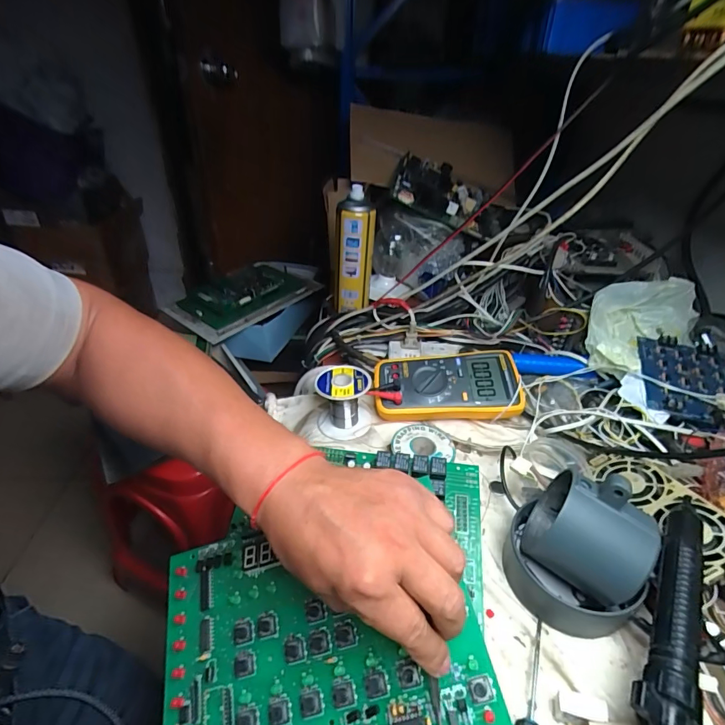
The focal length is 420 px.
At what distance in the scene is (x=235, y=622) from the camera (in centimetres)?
30.3

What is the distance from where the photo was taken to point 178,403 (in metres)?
0.297

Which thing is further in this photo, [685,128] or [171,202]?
[171,202]

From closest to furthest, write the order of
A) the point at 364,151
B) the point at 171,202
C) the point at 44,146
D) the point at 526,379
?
the point at 526,379
the point at 364,151
the point at 44,146
the point at 171,202

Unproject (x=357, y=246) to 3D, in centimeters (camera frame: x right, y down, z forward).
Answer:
(-0.7, -18.4, 67.0)

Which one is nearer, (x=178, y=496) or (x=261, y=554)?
(x=261, y=554)

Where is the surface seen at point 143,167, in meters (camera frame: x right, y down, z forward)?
(-0.867, -0.771, 1.668)

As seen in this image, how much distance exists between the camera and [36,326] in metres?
0.273

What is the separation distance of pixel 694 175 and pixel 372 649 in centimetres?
85.6

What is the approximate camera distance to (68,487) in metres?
1.140

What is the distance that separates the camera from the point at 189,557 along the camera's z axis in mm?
336

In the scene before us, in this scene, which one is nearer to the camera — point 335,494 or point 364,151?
point 335,494

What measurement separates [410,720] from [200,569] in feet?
0.588

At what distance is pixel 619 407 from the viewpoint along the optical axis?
47.7cm

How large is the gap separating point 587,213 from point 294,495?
854mm

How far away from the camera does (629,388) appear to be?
19.43 inches

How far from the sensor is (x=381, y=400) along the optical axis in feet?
1.680

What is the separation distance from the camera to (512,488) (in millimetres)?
452

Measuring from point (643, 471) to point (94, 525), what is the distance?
1.196 m

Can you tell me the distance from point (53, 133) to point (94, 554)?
1.162 metres

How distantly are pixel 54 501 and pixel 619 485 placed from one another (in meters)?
1.299

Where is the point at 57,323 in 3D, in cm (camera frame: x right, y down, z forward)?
(-20.8, -2.6, 28.7)

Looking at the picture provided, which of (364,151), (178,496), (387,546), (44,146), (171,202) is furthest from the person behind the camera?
(171,202)
